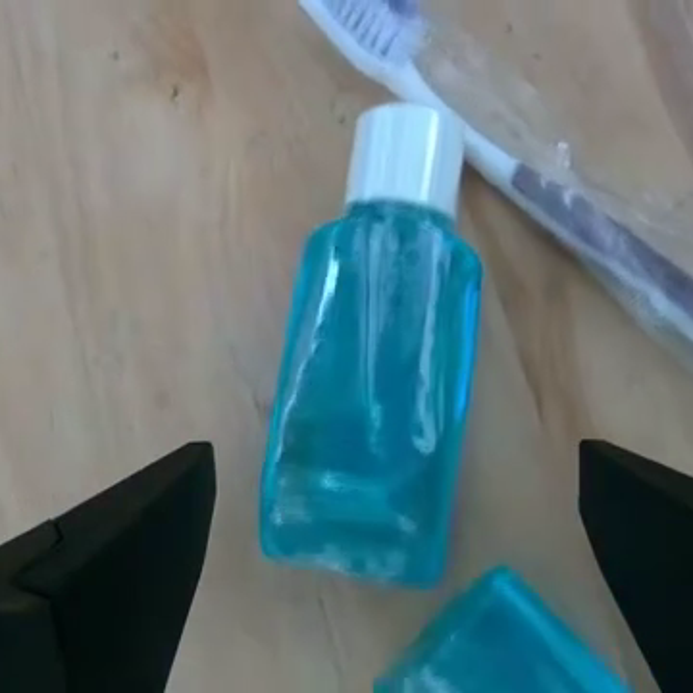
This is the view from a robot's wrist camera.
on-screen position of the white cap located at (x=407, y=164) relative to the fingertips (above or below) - Above.
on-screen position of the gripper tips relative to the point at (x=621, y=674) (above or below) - Above.
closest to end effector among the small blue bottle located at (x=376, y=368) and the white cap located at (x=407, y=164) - The small blue bottle.
